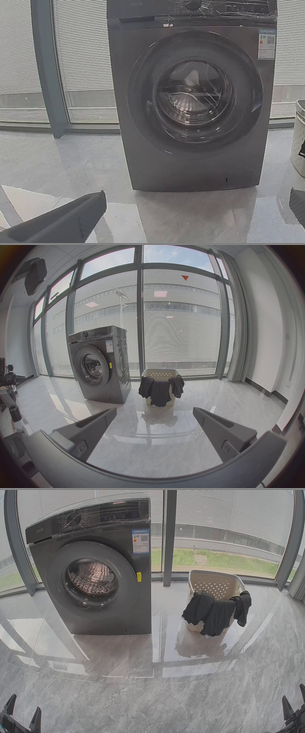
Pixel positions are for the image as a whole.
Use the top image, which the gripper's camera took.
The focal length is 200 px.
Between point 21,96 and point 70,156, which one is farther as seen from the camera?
point 21,96

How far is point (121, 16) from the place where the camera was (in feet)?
1.925

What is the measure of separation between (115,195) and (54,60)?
1.059 meters

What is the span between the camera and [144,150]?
0.799 meters

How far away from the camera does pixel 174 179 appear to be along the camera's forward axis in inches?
33.19

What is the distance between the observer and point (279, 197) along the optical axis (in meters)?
0.733

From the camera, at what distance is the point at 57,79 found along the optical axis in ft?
4.709

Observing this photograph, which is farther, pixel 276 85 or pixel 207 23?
pixel 276 85

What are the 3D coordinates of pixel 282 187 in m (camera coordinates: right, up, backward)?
(0.593, -0.332, -0.779)

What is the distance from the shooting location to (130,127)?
0.763 metres

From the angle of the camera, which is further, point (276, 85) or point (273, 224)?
point (276, 85)

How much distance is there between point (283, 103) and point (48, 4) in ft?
6.158

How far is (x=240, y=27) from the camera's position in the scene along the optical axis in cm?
53.9

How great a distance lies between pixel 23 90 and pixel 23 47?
0.362 m

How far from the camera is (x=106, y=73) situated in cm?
138.4

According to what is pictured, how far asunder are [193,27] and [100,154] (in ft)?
3.194

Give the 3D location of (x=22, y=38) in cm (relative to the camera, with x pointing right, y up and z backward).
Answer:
(-106.4, 61.6, -137.5)
